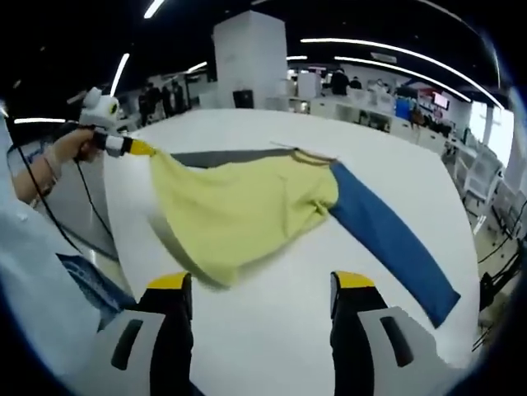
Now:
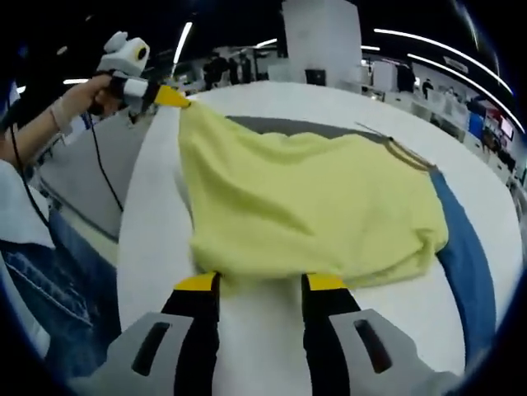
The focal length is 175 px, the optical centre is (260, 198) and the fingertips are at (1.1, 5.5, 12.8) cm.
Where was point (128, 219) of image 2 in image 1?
[120, 244]
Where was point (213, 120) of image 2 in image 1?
[173, 163]
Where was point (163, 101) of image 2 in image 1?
[135, 152]
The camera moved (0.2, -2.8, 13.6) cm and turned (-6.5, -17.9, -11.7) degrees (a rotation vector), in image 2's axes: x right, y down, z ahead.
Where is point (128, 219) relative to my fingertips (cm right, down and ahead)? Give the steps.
In image 1: (120, 244)
Lens distortion: too large to triangulate
Depth by eye ≈ 20.3 cm
Right of the camera ≈ -19.6 cm
Down from the camera ≈ 3.1 cm
Offset = (right, down, depth) - fingertips = (-19.6, 3.1, 20.3) - (1.1, 5.5, 12.8) = (-20.7, -2.4, 7.5) cm
Would closing now pinch that exact spot? no
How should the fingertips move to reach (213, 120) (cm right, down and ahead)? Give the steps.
In image 1: (173, 163)
Lens distortion: too large to triangulate
Depth by eye ≈ 20.4 cm
Right of the camera ≈ -6.0 cm
Down from the camera ≈ -10.0 cm
Offset = (right, down, depth) - fingertips = (-6.0, -10.0, 20.4) - (1.1, 5.5, 12.8) = (-7.1, -15.5, 7.6) cm
Would closing now pinch that exact spot? no
